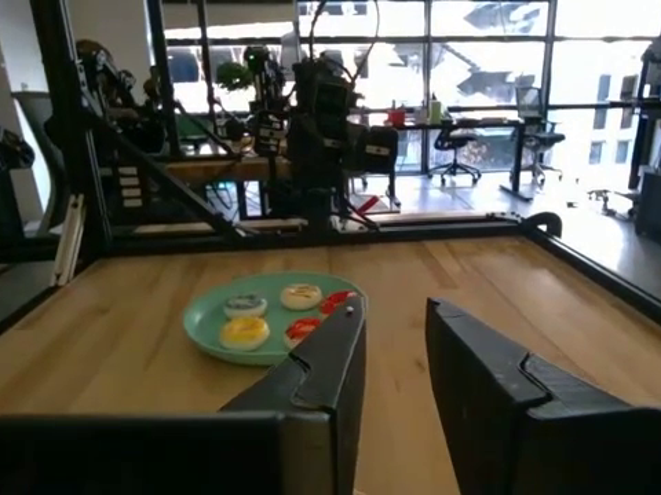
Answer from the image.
- what depth is the point at column 540, row 215 at
(in cm)
- About 78.3 cm
- what depth is the point at column 650, row 458 at
(in cm)
- About 3.7 cm
- what depth is the point at column 632, row 245 at
(in cm)
- About 327.8 cm
- what depth is the point at column 35, row 267 at
(in cm)
- About 71.6 cm
- what depth is the point at column 642, row 315 at
(in cm)
- About 48.7 cm
- what depth is the point at column 580, row 340 at
(in cm)
- About 44.9 cm
- Could you estimate how far the point at column 517, row 321 is from the camera (cm)?
- About 49.3 cm
